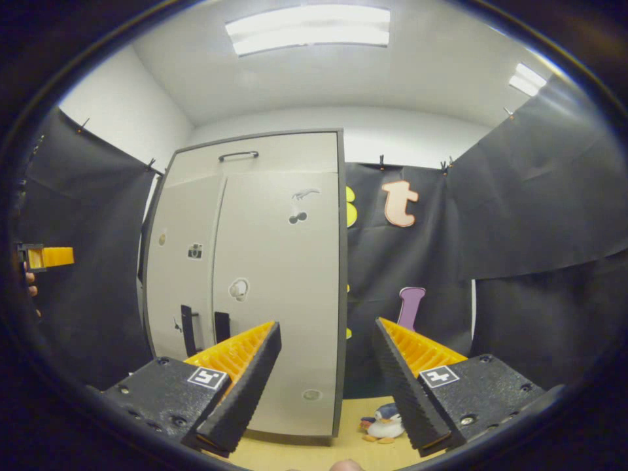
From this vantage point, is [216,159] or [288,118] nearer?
[216,159]

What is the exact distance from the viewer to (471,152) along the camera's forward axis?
731 millimetres

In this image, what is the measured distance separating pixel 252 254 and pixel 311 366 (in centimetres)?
30.7

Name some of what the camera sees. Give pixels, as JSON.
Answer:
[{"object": "counter", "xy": [322, 451]}]

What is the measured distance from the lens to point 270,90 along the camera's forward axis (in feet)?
4.784

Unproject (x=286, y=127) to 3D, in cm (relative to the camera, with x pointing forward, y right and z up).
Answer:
(157.2, -24.2, 105.3)

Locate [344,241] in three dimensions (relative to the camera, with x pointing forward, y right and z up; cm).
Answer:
(43.5, 6.4, -1.3)

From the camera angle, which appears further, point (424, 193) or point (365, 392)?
point (424, 193)

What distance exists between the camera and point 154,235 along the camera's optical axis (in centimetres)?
48.6

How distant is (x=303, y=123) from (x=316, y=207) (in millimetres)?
1526

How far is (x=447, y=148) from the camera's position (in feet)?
4.280

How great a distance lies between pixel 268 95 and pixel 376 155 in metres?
1.273

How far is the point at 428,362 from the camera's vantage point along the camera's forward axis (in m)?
0.075

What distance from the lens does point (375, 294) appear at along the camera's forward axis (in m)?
0.887

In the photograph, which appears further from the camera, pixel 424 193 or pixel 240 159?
pixel 424 193

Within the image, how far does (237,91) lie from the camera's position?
4.599ft

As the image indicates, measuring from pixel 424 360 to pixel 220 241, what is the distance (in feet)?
1.520

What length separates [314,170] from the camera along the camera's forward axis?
49.8cm
